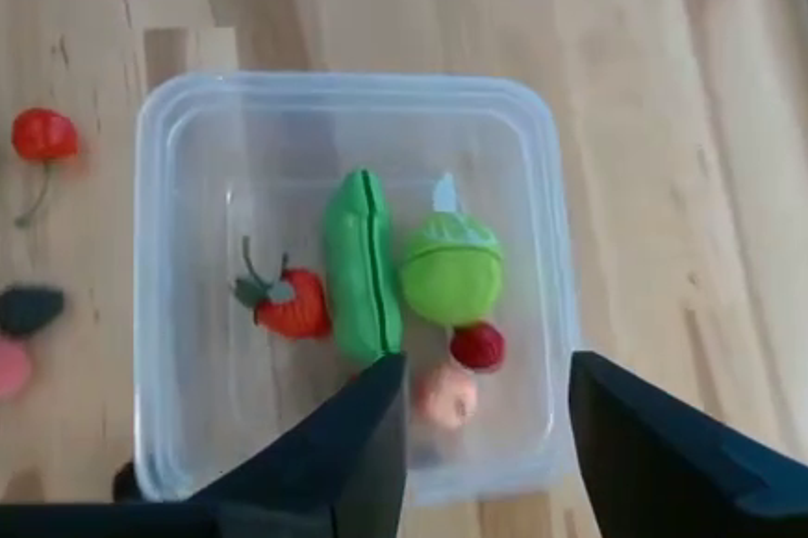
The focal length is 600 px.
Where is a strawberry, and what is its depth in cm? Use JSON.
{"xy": [286, 303], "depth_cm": 26.0}
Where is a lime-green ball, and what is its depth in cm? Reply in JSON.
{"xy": [449, 269], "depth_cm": 26.5}
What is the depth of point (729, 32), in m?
0.373
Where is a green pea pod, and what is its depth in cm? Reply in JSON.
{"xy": [360, 286], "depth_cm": 26.7}
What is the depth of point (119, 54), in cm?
29.2
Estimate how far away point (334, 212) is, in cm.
27.4
